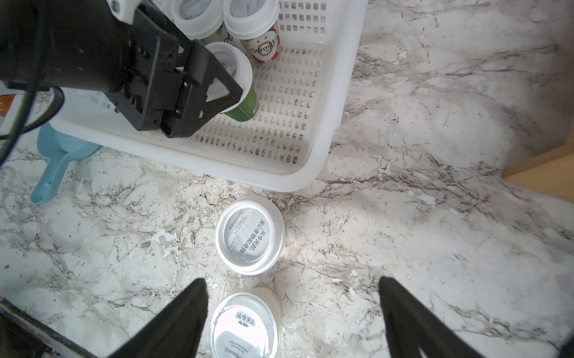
> To have my jaws aim straight at the flat-lidded cup at (x=244, y=325), which way in my camera view: up or down?
down
> Sighting down the gripper, is the white-rimmed cup at (x=250, y=236) within 30mm of that line? Reply YES or NO.
NO
> From the tips of the fingers, how far forward along the approach axis is the white-rimmed cup at (x=250, y=236) (millimetres)? Leave out the unit.
96
> How far is the flat-lidded cup at (x=244, y=325) from me, looking through this camera (millimetres)? Leave out the unit.
198
> On which side, left or right, of the fingers is the flat-lidded cup at (x=244, y=325)?
left
